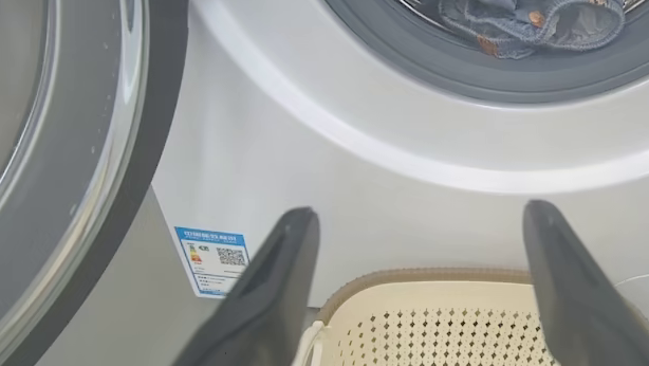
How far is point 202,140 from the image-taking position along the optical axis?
42.9 cm

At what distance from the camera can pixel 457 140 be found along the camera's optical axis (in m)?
0.392

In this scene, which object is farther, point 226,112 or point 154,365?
point 154,365

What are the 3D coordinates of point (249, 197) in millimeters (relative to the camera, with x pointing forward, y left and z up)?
(464, 61, -11)

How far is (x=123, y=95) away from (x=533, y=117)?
0.880 feet

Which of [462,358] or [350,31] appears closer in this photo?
[350,31]

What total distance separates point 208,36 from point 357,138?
5.06 inches

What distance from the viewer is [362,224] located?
1.500ft

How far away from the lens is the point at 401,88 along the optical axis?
371 millimetres

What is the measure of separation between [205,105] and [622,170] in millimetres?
322

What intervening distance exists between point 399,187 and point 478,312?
151 millimetres

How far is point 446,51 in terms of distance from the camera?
1.193 ft

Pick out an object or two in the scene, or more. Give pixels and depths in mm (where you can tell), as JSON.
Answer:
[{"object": "cream basket", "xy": [351, 360]}, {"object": "white washing machine", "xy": [414, 180], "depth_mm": 408}]

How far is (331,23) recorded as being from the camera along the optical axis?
34.9 cm

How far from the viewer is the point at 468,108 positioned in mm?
370

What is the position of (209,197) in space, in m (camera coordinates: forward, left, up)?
(0.476, 0.095, -0.011)

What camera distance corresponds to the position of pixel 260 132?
40.7cm
